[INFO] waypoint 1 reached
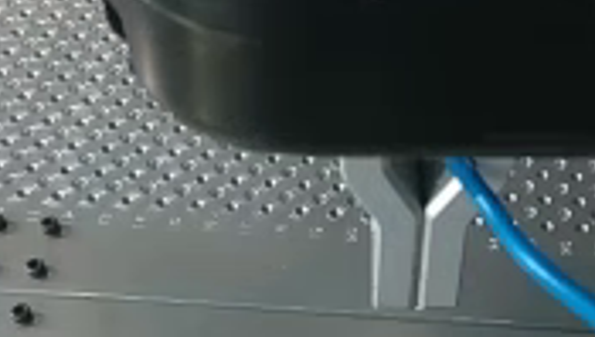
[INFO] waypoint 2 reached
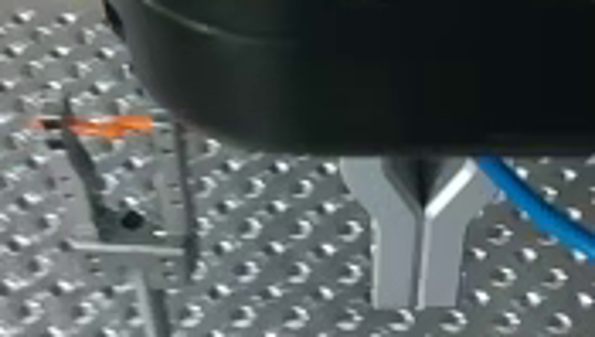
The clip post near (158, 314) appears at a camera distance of 0.301 meters.
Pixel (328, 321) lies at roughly 0.387 meters from the camera.
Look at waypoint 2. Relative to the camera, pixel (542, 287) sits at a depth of 0.394 meters.
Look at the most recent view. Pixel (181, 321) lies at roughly 0.389 meters from the camera.
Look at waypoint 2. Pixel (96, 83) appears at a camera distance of 0.456 meters.
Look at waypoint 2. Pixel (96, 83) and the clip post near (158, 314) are 0.180 meters apart.
